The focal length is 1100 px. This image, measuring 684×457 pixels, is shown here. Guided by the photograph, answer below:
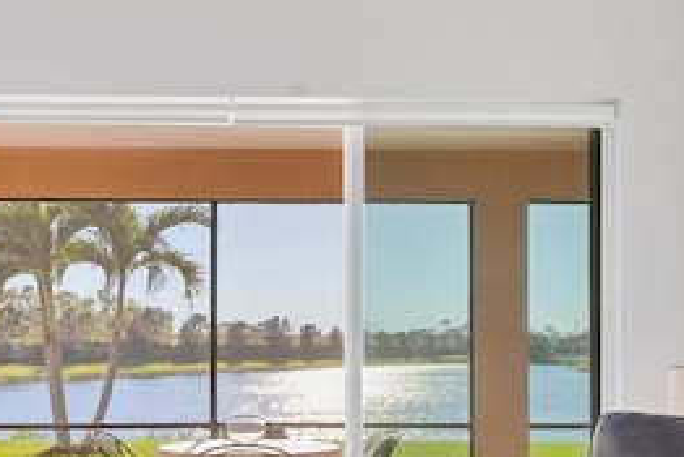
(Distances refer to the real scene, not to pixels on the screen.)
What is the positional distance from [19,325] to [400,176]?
4.15 metres

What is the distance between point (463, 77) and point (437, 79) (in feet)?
0.37

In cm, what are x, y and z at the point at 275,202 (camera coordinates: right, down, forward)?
(-49, -18, 803)

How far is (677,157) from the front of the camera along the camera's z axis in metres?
4.95

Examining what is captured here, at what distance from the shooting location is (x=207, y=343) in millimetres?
8081

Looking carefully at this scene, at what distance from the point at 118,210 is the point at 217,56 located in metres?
3.52

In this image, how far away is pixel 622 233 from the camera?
4.89 meters

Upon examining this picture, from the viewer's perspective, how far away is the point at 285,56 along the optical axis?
477cm

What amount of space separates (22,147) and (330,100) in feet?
11.8

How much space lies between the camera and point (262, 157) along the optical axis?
790cm

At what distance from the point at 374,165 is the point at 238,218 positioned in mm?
3216

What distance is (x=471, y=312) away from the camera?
4905mm

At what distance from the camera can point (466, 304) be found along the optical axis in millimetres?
4907

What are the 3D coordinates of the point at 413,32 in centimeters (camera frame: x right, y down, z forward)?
(30, -83, 485)

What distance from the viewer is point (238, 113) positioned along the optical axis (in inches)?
191

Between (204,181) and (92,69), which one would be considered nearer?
(92,69)

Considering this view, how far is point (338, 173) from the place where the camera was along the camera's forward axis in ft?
26.5

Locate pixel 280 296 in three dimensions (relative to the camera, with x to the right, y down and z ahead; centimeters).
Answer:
(-46, 51, 817)

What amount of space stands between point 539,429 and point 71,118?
8.17ft

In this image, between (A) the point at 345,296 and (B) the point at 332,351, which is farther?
(B) the point at 332,351
